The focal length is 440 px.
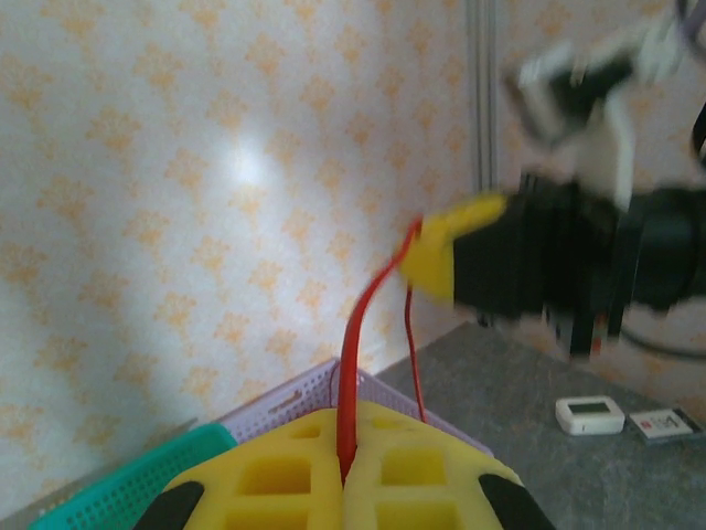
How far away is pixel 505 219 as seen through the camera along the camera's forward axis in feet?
0.647

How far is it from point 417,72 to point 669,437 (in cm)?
68.6

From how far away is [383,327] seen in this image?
0.851 m

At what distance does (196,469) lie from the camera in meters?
0.067

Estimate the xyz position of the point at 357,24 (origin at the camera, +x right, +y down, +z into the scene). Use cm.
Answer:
(1.6, -36.5, 65.3)

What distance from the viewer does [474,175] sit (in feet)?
2.866

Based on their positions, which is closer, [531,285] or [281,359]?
[531,285]

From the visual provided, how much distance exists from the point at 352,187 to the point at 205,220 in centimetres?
24.9

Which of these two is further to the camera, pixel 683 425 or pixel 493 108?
pixel 493 108

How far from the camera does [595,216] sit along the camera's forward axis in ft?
0.604

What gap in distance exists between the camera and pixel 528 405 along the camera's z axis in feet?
2.393

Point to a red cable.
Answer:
[353, 332]

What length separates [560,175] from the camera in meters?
0.759

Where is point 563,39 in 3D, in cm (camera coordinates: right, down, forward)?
(34.1, -35.9, 68.0)

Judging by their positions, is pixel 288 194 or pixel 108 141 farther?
pixel 288 194

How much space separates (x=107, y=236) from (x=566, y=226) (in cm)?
52.0

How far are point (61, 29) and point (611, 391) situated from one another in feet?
3.043

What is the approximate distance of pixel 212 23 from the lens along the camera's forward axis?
53.8 centimetres
